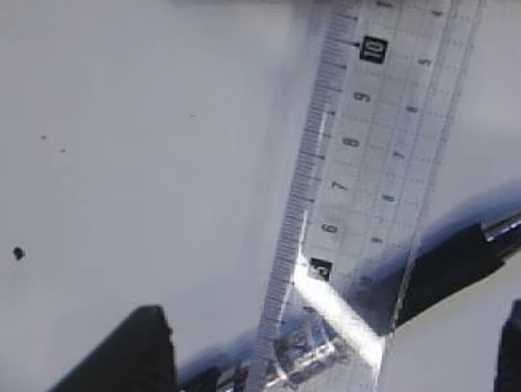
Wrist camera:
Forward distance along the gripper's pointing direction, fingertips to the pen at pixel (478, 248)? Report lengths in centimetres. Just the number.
4.5
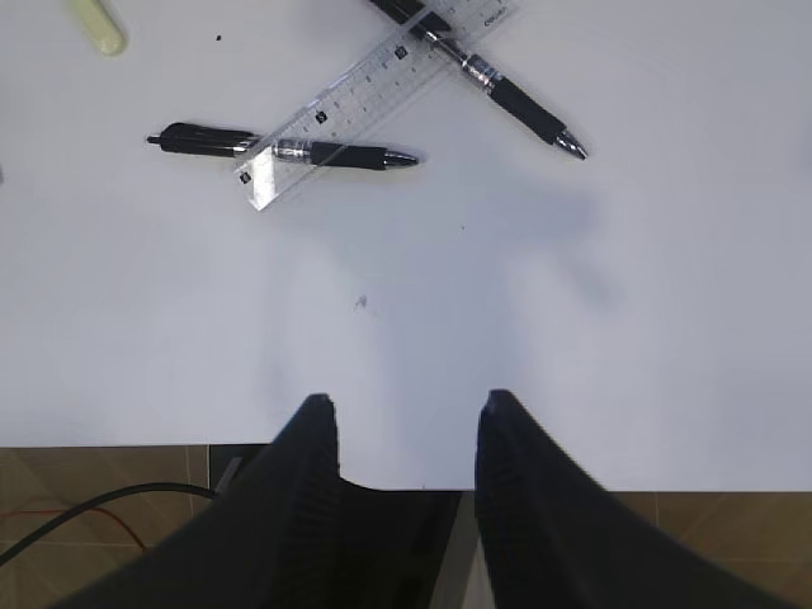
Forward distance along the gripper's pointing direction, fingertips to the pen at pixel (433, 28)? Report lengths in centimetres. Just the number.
22.0
